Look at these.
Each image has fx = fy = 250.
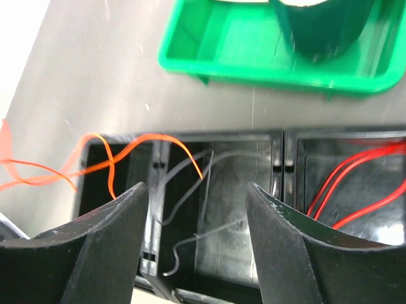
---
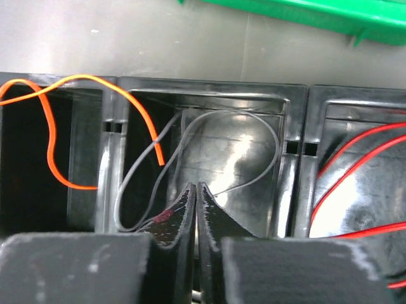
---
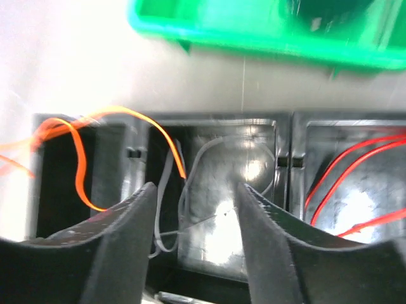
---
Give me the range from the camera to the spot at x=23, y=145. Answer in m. Roughly 0.365 meters.
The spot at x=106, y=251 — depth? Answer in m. Maybe 0.071 meters.
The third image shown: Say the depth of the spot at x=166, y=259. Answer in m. Roughly 0.250 meters.
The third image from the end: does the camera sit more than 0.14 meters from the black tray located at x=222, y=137 Yes.
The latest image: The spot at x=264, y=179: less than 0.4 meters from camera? Yes.
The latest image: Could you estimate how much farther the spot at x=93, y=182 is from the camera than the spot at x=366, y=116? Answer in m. Around 0.160 meters, I think.
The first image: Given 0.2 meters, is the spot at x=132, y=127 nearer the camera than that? No.
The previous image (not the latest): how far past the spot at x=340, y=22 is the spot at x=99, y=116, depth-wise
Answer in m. Something like 0.096 meters.
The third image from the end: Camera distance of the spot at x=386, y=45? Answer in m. Its depth is about 0.235 meters.
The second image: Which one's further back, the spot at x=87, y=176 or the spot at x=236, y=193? The spot at x=87, y=176 sits farther back.
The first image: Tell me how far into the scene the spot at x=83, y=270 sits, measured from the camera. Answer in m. 0.065 meters.
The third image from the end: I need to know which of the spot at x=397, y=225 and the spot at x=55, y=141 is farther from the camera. The spot at x=55, y=141 is more distant.
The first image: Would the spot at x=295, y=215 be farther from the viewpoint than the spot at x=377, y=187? No.
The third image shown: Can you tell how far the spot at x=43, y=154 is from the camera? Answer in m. About 0.248 meters.
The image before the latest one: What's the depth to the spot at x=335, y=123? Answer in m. Close to 0.199 meters.
